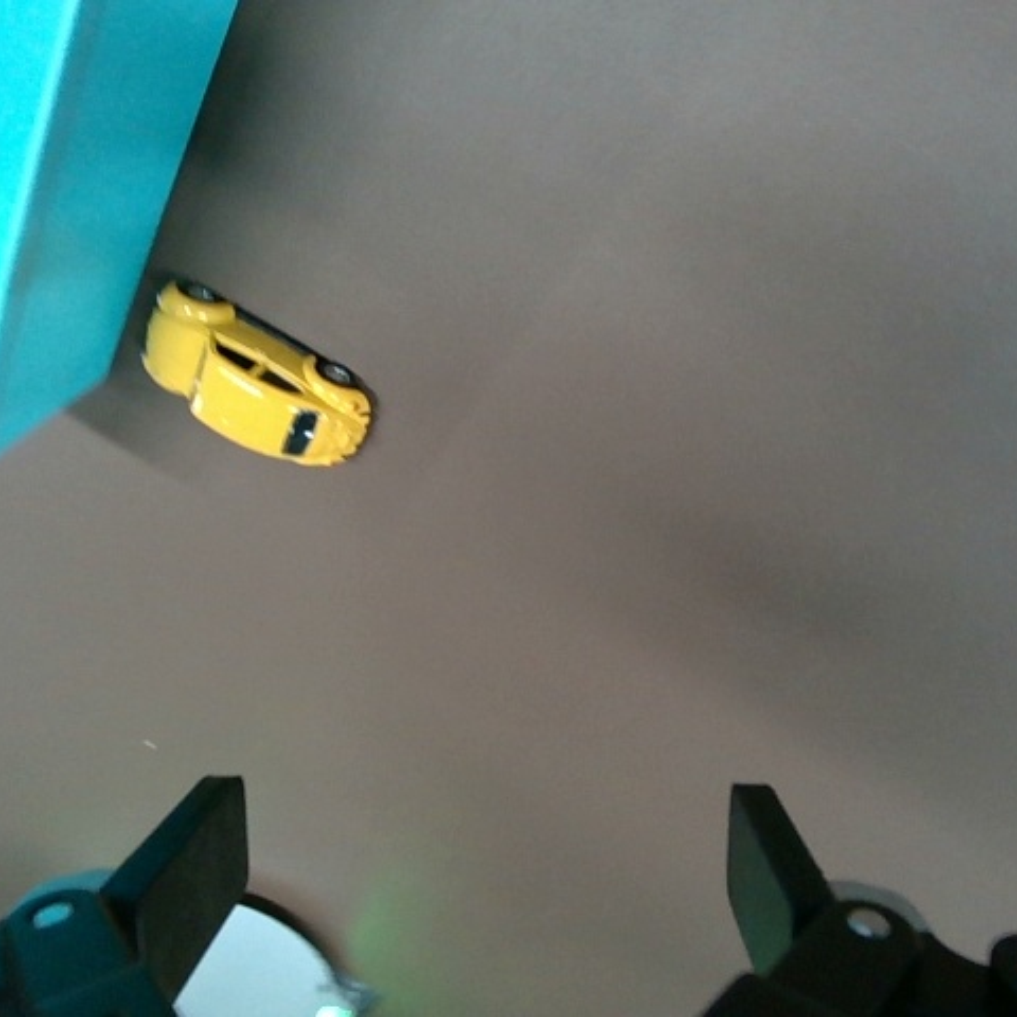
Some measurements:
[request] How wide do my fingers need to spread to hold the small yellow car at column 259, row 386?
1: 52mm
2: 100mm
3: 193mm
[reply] 1
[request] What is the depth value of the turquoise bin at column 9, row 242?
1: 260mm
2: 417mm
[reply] 1
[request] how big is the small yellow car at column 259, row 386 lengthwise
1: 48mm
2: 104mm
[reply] 2
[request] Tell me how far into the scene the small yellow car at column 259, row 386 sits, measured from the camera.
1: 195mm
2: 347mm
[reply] 2
